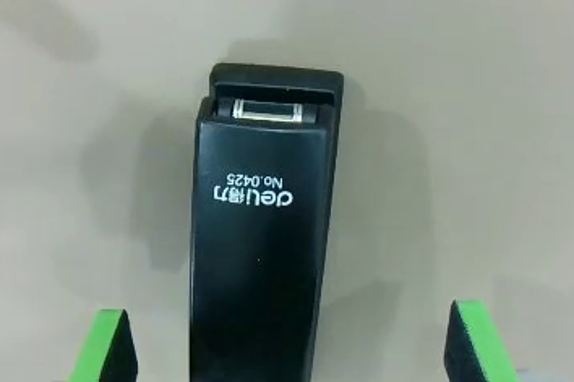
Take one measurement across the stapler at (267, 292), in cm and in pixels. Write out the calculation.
Real size: about 2.9 cm
Edges: (190, 285), (320, 298)
Size in pixels = sqrt((320 - 190)^2 + (298 - 285)^2) = 131 px
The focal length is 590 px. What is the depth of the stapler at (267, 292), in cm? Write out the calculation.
Depth = focal length * real size / size in pixels = 590 * 2.9 / 131 = 13.1 cm
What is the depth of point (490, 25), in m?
0.134
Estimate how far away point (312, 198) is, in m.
0.120
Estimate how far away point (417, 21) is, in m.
0.136
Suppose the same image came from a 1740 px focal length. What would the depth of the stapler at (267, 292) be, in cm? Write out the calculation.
Depth = focal length * real size / size in pixels = 1740 * 2.9 / 131 = 38.5 cm
